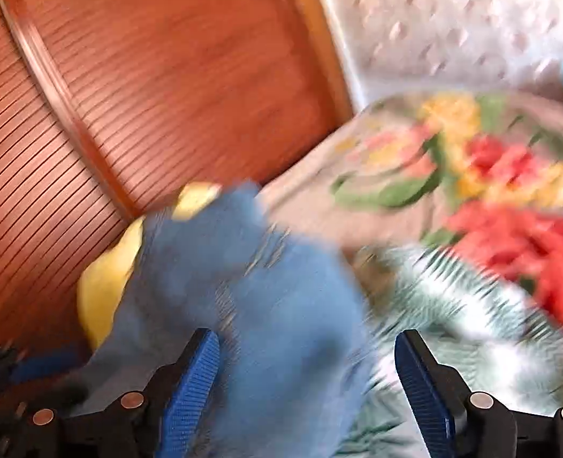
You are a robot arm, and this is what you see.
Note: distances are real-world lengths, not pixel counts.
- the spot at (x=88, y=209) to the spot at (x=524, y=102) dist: 122.0 cm
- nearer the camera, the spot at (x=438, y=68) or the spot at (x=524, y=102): The spot at (x=524, y=102)
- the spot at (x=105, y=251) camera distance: 63.1 cm
